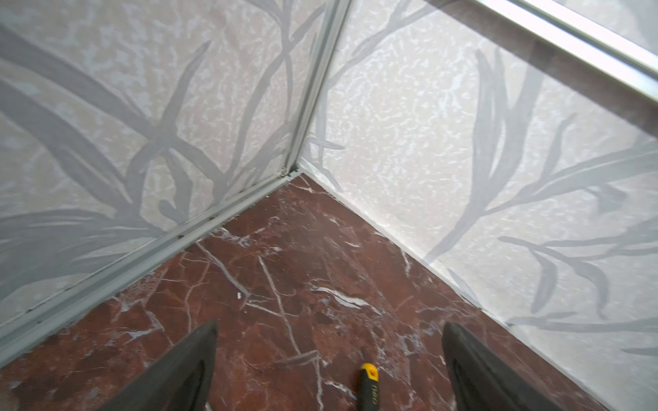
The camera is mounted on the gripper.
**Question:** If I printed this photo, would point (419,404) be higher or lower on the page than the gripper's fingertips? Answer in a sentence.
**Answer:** Point (419,404) is lower in the photo.

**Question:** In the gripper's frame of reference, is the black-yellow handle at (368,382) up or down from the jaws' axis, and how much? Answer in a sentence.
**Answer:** The up/down offset of the black-yellow handle at (368,382) from the tool axis, in the end effector's frame, is 0.216 m down.

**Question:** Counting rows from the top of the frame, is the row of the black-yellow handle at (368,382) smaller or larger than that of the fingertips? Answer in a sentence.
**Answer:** The row number is larger for the black-yellow handle at (368,382).

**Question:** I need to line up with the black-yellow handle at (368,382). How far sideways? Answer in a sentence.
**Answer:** The lateral move that lines the hand up with the black-yellow handle at (368,382) is 0.050 m right.

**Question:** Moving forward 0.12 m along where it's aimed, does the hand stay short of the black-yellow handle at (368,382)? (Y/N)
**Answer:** N

